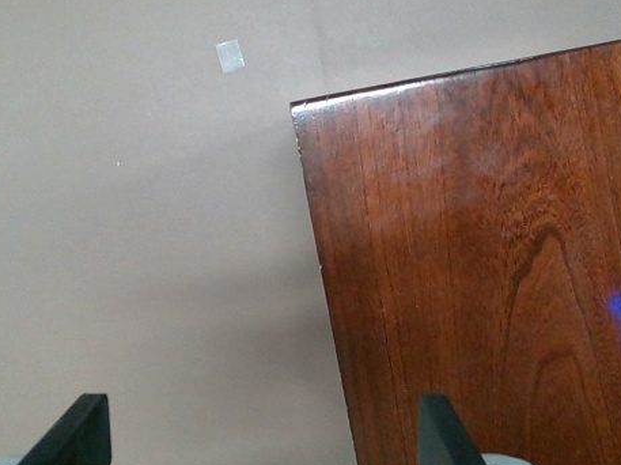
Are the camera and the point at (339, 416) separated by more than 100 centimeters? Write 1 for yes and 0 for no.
0
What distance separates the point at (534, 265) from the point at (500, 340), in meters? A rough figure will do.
roughly 0.06 meters
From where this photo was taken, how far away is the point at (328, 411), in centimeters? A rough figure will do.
roughly 61 centimeters
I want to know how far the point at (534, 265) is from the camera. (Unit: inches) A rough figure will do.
roughly 14 inches
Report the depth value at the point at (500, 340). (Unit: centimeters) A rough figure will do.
roughly 37 centimeters
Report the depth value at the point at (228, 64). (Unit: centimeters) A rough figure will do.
roughly 54 centimeters
